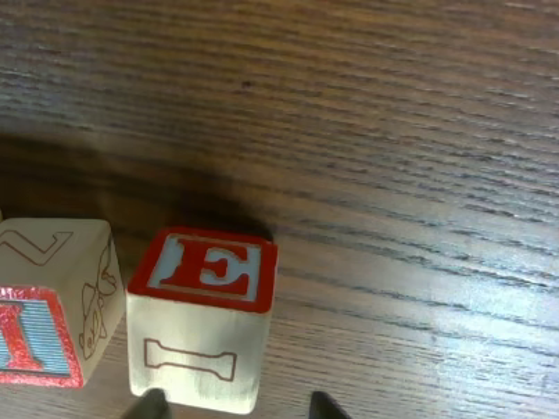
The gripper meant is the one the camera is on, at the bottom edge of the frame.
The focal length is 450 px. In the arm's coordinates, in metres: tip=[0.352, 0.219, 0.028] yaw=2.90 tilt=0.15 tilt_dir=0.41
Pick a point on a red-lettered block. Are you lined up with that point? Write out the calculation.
Red-lettered block: at (203, 283)
Where the gripper would land: (236, 392)
Gap right in the picture ≈ -0.009 m
Gap up in the picture ≈ 0.024 m
Picture right, in the arm's axes = (cos(yaw), sin(yaw)) = (cos(2.90), sin(2.90)) = (-0.971, 0.239)
Picture up, in the arm's axes = (-sin(yaw), cos(yaw)) = (-0.239, -0.971)
Move = gap right × picture right + gap up × picture up = -0.009 × (-0.971, 0.239) + 0.024 × (-0.239, -0.971) = (0.003, -0.025) m
Goal = tip + move = (0.352, 0.219) + (0.003, -0.025) = (0.355, 0.194) m
Length of the move = √(0.003² + (-0.025)²) = 0.025 m
Lined up (within 0.02 m)? 0.025 ≥ 0.02, so no
